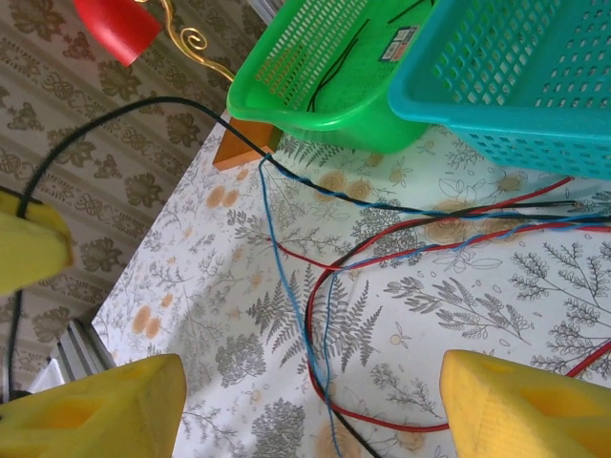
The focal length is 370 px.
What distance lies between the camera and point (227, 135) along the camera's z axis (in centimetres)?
58.9

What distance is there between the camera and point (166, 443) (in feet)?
0.28

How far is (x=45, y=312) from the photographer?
2.095ft

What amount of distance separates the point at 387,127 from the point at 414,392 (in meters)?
0.21

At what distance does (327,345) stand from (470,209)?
0.16m

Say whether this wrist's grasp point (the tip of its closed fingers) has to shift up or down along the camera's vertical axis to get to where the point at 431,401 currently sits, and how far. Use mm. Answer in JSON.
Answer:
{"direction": "down", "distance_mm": 80}

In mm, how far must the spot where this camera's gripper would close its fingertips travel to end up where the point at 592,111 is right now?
169

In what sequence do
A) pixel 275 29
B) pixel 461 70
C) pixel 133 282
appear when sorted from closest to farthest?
pixel 461 70 → pixel 275 29 → pixel 133 282

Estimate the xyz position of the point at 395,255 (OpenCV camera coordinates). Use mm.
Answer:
(71, 21, 302)

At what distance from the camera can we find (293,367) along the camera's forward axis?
328 mm

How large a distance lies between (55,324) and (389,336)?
633mm

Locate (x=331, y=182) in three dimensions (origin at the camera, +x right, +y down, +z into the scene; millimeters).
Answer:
(26, -51, 414)

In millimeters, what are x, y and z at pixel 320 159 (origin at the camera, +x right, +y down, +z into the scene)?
(14, -82, 445)

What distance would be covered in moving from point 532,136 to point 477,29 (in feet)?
0.48

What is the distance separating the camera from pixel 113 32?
0.50m

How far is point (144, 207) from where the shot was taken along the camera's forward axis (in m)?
0.71

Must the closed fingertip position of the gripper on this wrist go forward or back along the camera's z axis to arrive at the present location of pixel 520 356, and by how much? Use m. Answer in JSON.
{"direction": "forward", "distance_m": 0.136}

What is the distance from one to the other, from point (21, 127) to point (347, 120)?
0.55m

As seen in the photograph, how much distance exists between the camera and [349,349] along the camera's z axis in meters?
0.30

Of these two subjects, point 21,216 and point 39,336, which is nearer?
point 21,216

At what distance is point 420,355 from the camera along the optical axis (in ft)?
0.88

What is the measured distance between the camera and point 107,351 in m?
0.54

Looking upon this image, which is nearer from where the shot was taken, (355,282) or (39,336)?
(355,282)

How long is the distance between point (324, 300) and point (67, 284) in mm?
539

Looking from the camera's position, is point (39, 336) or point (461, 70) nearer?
point (461, 70)

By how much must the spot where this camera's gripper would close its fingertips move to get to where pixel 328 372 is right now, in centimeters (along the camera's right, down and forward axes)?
(1.6, 8.2, 21.1)

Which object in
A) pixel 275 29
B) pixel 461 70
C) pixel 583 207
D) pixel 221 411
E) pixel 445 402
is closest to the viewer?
pixel 445 402
